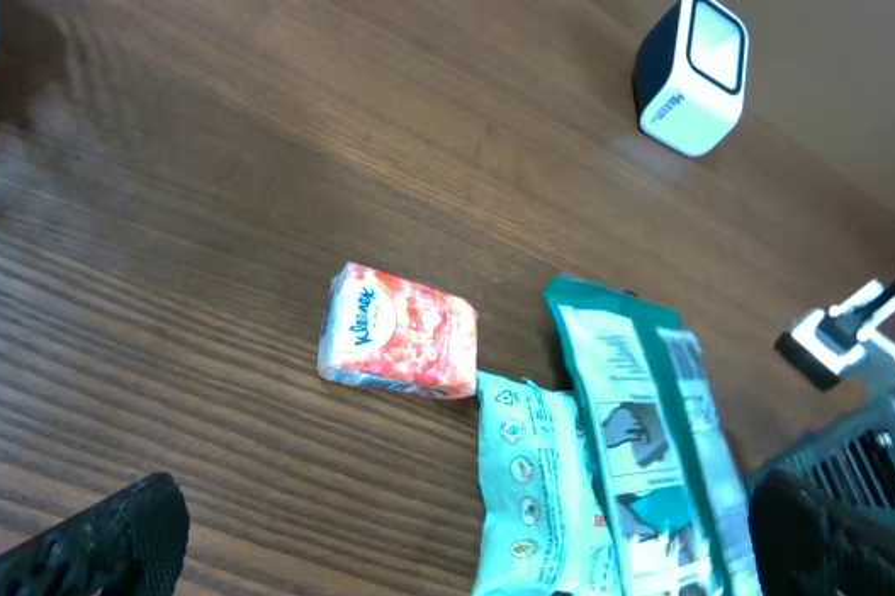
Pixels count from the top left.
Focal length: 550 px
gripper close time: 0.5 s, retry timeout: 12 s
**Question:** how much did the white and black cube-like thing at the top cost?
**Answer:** I can't tell its price from a photo.

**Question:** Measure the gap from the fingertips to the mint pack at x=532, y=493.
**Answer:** 167 mm.

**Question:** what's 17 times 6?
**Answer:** 17 times 6 is 102.

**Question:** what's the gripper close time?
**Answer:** The gripper close time is 0.5 s.

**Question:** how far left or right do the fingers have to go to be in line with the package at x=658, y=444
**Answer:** 97 mm right.

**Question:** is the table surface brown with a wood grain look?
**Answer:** Yes, brown wood grain.

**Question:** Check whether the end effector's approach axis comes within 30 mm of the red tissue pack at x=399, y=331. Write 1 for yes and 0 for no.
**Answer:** 0

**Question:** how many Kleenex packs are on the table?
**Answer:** There is one Kleenex pack.

